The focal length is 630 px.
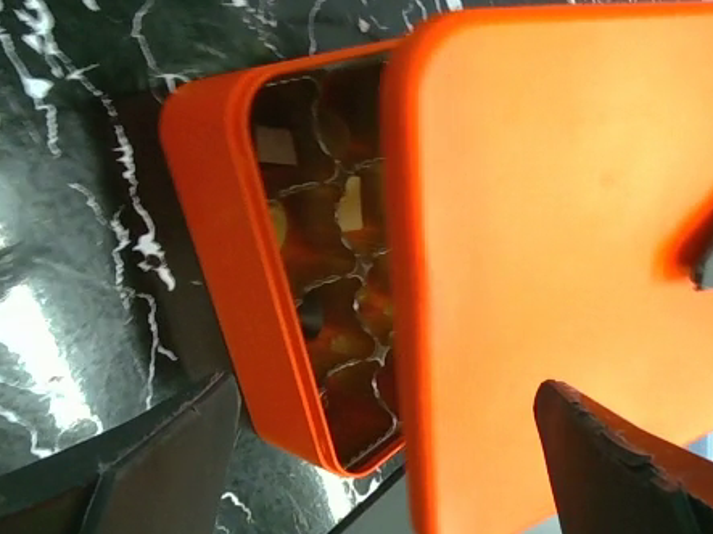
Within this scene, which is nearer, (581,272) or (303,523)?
(581,272)

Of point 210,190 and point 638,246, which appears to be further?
point 210,190

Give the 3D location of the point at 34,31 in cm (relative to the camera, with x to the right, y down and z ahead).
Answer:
(-11.4, -8.3, 23.4)

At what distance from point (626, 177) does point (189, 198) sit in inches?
6.75

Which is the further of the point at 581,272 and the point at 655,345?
the point at 655,345

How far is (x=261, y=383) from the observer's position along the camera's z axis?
28.8cm

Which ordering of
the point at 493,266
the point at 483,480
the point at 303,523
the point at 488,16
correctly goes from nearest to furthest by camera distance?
the point at 488,16, the point at 493,266, the point at 483,480, the point at 303,523

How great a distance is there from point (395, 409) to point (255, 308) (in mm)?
97

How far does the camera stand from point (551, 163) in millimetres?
187

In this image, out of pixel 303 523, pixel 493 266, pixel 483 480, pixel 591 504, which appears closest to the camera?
pixel 591 504

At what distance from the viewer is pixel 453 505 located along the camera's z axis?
204mm

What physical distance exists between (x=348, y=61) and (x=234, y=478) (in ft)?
0.665

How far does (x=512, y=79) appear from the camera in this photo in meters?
0.172

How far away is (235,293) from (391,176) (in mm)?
123

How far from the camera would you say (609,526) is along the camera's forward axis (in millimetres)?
97

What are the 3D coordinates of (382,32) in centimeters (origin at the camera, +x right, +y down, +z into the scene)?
(1.5, -12.7, 35.0)

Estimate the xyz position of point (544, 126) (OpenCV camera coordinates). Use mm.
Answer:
(55, -41, 182)

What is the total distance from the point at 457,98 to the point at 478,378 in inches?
3.35

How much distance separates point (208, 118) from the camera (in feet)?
0.784

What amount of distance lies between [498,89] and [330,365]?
6.40 inches

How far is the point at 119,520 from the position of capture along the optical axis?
86 mm

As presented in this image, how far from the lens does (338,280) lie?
287 mm

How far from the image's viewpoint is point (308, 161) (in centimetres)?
27.4
